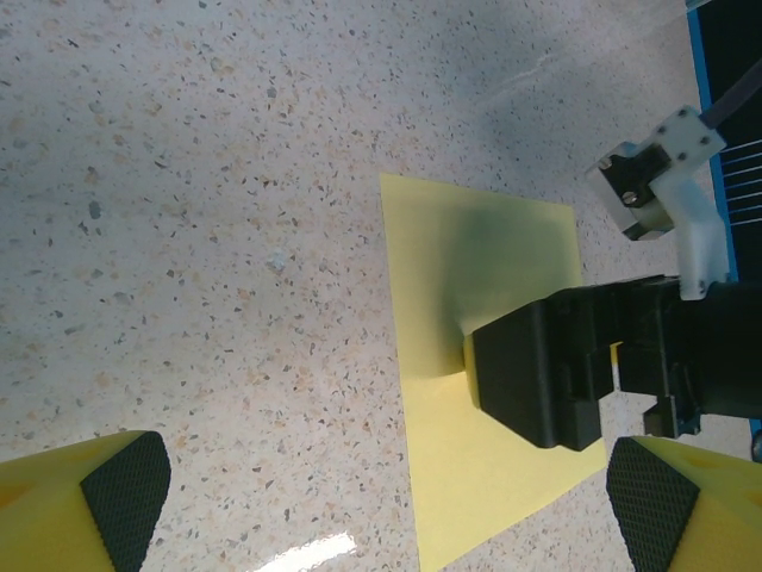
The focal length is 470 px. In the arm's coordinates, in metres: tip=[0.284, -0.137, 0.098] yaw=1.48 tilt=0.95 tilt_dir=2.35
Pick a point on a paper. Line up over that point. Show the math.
Paper: at (474, 255)
Where the gripper would land: (216, 422)
Error right in the picture ≈ 0.141 m
Error up in the picture ≈ 0.083 m
Picture right, in the arm's axes = (cos(yaw), sin(yaw)) = (cos(1.48), sin(1.48)) = (0.091, 0.996)
Picture up, in the arm's axes = (-sin(yaw), cos(yaw)) = (-0.996, 0.091)
Move = error right × picture right + error up × picture up = 0.141 × (0.091, 0.996) + 0.083 × (-0.996, 0.091) = (-0.070, 0.148) m
Goal = tip + move = (0.284, -0.137) + (-0.070, 0.148) = (0.214, 0.011) m
Distance to move = √((-0.070)² + 0.148²) = 0.164 m
Lined up before the move (within 0.02 m)? 0.164 ≥ 0.02, so no
